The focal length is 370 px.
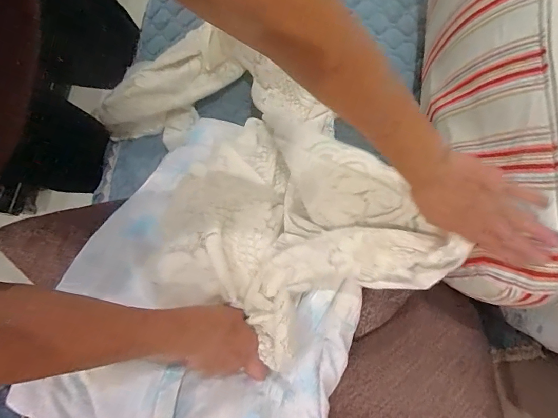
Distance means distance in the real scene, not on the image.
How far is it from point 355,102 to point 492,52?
12.56 inches

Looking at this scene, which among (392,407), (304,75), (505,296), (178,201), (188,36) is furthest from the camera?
(188,36)

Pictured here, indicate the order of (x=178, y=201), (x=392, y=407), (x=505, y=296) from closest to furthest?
1. (x=505, y=296)
2. (x=392, y=407)
3. (x=178, y=201)

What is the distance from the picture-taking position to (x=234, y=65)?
2.445 feet

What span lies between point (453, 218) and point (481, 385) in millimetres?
229

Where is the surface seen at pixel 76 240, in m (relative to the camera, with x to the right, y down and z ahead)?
(-0.299, 0.045, 0.580)

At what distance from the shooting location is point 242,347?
45.8cm

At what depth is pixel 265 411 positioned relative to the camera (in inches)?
18.67

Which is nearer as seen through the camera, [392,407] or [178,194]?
[392,407]

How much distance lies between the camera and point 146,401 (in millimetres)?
445

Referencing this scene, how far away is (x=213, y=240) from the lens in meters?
0.490

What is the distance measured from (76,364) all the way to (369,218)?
336mm

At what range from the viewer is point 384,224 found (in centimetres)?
45.6

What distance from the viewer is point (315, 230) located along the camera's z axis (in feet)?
1.592

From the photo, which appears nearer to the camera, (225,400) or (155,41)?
(225,400)

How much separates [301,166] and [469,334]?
0.322m

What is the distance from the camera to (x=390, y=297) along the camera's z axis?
51.6cm

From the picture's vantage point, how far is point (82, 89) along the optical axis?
2.788ft

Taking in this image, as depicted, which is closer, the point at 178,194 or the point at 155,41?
the point at 178,194

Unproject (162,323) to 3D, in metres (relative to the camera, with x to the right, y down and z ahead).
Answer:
(-0.115, 0.113, 0.388)

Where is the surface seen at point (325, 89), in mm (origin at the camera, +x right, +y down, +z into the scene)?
(39, -99, 300)

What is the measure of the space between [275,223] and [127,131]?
1.406ft

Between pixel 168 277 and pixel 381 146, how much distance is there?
0.303m
